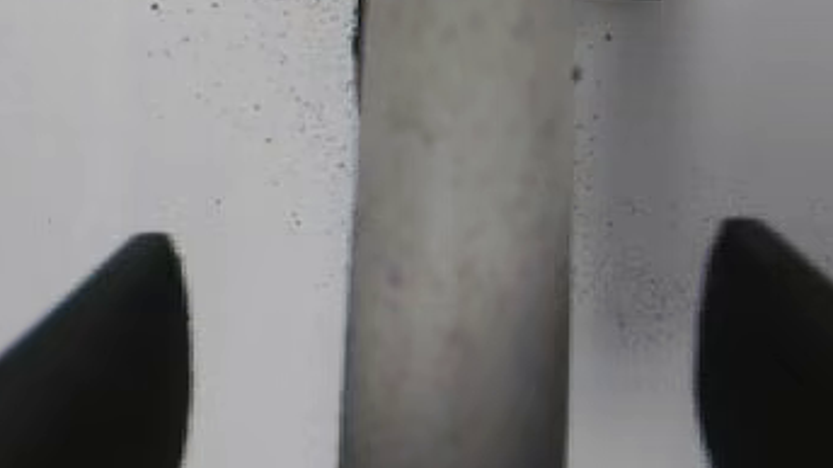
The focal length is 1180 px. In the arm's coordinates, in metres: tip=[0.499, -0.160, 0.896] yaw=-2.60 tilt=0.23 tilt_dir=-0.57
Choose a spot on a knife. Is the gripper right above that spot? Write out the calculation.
Knife: pixel (458, 146)
Spot straight below the gripper: (450, 323)
Error right in the picture ≈ 0.003 m
Error up in the picture ≈ 0.026 m
Picture right, in the arm's axes = (cos(yaw), sin(yaw)) = (cos(-2.60), sin(-2.60)) = (-0.857, -0.516)
Picture up, in the arm's axes = (-sin(yaw), cos(yaw)) = (0.516, -0.857)
Move = error right × picture right + error up × picture up = 0.003 × (-0.857, -0.516) + 0.026 × (0.516, -0.857) = (0.011, -0.024) m
Goal = tip + move = (0.499, -0.160) + (0.011, -0.024) = (0.510, -0.184) m
Distance to move = √(0.011² + (-0.024)²) = 0.026 m
Lined up (within 0.02 m)? 0.026 ≥ 0.02, so no
